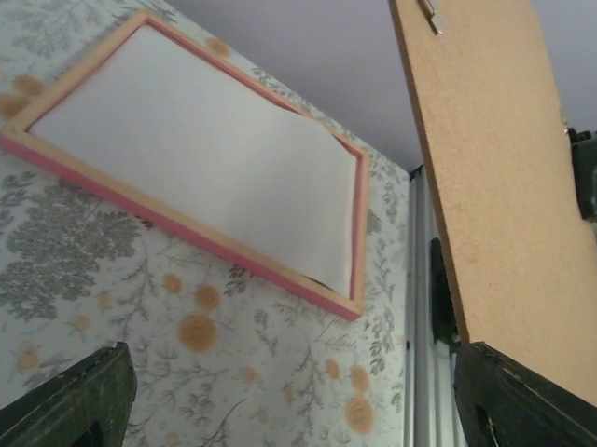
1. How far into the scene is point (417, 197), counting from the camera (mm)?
Its depth is about 791 mm.
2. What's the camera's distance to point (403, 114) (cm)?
Roughly 79.6 cm from the viewpoint.
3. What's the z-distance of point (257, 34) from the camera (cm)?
Its depth is about 72.8 cm.
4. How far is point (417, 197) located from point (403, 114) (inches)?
Estimated: 6.6 in.
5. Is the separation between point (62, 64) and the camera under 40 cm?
Nope
